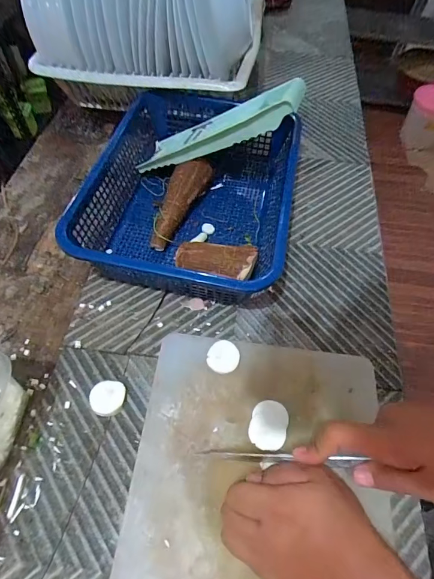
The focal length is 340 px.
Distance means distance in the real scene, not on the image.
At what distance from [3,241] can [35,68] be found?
285 mm

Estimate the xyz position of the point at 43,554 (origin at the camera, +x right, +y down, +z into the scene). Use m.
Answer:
(-0.153, 0.234, 0.301)

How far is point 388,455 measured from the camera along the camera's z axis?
259 mm

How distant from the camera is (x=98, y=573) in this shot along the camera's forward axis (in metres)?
0.295

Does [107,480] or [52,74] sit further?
[52,74]

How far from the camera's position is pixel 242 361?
39.3 cm

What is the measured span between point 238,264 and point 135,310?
14.3 cm

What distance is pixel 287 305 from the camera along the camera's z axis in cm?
44.4

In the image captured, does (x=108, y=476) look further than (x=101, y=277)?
No

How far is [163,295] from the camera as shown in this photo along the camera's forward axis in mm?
441

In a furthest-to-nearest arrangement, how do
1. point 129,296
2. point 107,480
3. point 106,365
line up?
point 129,296 > point 106,365 > point 107,480

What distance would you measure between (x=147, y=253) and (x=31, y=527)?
1.056 feet

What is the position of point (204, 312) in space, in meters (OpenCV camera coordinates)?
(-0.016, 0.029, 0.434)

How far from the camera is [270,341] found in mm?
415

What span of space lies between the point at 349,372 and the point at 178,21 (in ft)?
1.740

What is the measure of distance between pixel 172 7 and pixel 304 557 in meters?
0.640

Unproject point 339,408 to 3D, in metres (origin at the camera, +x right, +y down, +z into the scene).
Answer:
(0.135, 0.131, 0.376)

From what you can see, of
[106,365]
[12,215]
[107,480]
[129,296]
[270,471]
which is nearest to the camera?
[270,471]

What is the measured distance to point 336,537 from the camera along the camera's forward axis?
0.836 feet

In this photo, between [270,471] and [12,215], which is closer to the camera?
[270,471]

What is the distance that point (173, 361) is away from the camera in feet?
1.279

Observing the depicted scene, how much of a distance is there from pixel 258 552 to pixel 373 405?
194 millimetres

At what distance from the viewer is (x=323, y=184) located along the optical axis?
0.566 m
